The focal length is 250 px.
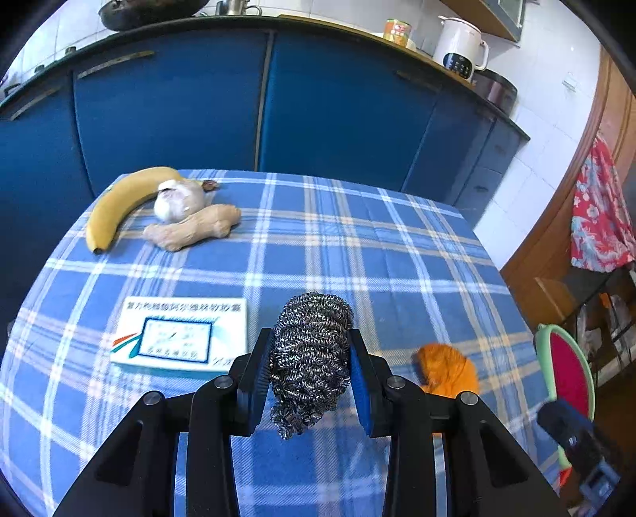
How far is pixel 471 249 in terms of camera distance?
0.280 m

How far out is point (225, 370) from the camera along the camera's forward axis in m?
0.121

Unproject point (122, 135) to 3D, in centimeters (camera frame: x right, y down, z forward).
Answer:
(-35.7, -25.5, 30.2)

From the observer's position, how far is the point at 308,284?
0.195 meters

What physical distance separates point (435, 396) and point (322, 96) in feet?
1.761

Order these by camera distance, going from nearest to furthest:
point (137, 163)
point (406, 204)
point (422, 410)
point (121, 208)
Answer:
point (422, 410)
point (121, 208)
point (406, 204)
point (137, 163)

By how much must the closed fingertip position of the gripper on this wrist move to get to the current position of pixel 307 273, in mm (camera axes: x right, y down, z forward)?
(-4, -33, 72)

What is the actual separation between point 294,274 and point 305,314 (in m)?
0.094

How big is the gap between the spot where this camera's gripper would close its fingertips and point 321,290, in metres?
0.067

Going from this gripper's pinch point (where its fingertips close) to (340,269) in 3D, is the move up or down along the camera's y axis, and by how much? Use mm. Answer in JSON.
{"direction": "up", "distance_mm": 37}

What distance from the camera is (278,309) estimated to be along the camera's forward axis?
6.93 inches

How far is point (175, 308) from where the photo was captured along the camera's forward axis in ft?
0.456

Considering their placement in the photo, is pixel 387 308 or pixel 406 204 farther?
pixel 406 204

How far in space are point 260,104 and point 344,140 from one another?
0.225 m

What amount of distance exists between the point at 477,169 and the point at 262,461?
1.150m

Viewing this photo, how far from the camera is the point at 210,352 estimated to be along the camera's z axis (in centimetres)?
12.5

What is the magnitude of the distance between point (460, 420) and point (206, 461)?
0.073 meters

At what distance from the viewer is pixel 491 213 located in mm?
1088

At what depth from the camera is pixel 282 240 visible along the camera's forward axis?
0.224 metres

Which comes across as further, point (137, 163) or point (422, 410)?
point (137, 163)

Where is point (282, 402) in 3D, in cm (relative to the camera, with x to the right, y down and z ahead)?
(-1.3, 5.8, 9.8)

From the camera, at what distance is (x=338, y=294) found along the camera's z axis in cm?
19.3

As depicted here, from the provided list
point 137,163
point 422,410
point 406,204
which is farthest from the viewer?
point 137,163

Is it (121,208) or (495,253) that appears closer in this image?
(121,208)

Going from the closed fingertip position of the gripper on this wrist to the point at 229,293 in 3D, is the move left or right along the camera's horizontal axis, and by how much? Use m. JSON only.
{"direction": "left", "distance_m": 0.062}

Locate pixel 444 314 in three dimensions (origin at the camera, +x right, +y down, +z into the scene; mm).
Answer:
(119, 38, 197)

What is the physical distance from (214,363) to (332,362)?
7.0 cm
